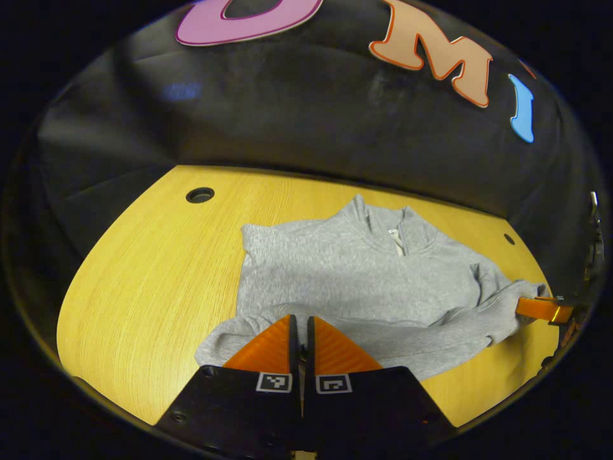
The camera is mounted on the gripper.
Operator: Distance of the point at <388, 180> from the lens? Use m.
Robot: Approximately 0.404 m.
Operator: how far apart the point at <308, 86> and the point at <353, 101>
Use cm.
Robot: Approximately 8.2 cm.
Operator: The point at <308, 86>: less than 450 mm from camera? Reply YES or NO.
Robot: YES.
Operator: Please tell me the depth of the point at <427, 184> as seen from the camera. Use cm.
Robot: Approximately 40.3 cm.
